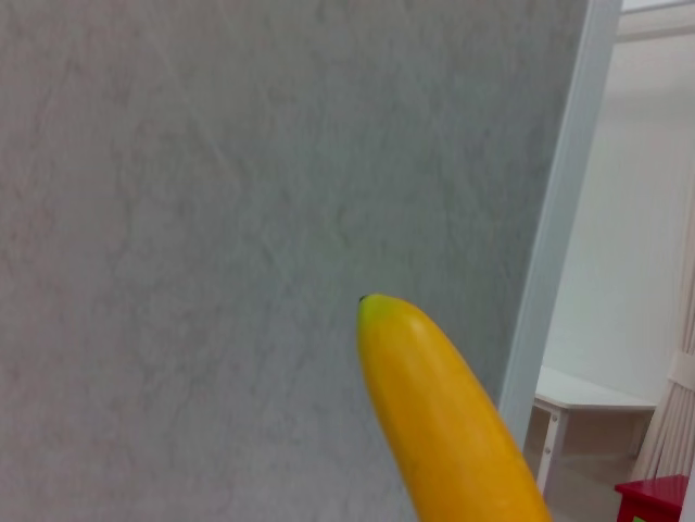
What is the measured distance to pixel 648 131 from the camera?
6.946 ft

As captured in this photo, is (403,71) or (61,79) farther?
(403,71)

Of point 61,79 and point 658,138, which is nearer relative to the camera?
point 61,79

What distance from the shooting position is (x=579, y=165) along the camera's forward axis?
82.9 cm

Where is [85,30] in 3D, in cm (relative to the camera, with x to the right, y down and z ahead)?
(-19.1, -17.5, 50.1)

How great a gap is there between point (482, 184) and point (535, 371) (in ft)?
0.864

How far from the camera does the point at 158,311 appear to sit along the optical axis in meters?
0.571

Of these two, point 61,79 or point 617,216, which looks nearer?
point 61,79

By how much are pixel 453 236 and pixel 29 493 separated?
1.567 feet

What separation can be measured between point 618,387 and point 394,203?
172.1 centimetres

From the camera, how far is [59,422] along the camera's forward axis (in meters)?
0.542

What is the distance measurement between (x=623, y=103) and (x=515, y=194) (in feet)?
5.416

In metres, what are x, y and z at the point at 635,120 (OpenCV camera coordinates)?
(0.954, -0.465, 2.156)

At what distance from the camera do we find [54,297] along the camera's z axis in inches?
20.58

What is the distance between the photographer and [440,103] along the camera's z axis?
692 millimetres

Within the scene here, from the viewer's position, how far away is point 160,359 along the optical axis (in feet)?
1.904

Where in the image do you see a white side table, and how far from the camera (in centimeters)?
[591, 397], 201.8 centimeters

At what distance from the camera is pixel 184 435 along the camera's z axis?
60.7cm
